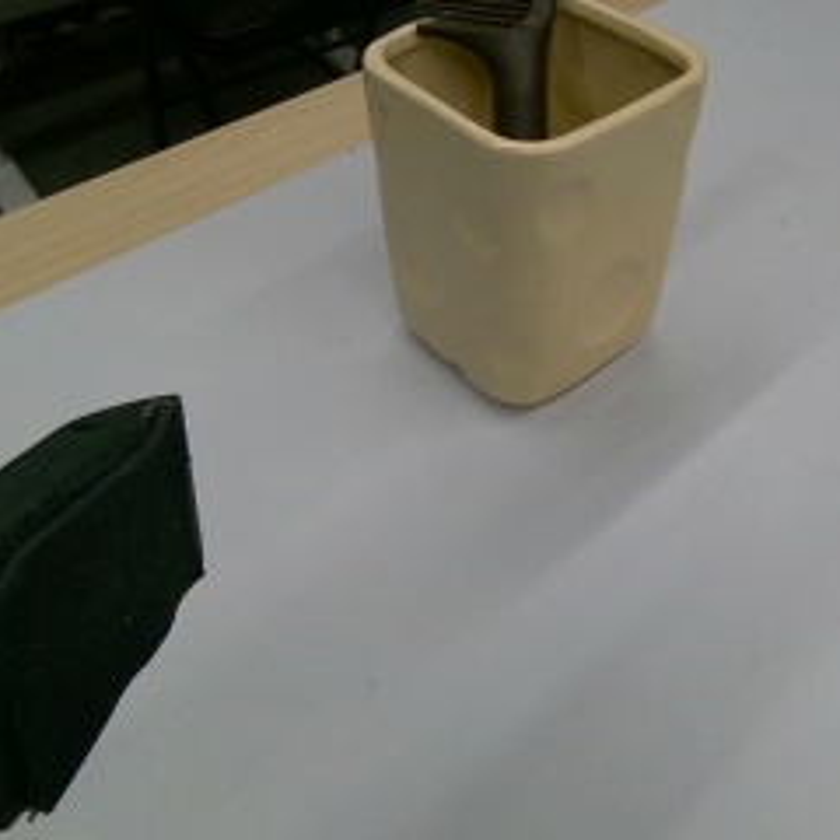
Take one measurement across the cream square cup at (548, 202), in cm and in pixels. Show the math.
Physical size ≈ 9.7 cm
Opposite edges: (386, 223), (682, 186)
Size in the image = √((682 - 386)² + (223 - 186)²) = 298 px
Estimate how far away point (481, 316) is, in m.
0.245
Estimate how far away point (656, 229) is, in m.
0.248
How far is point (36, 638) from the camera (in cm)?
6.4
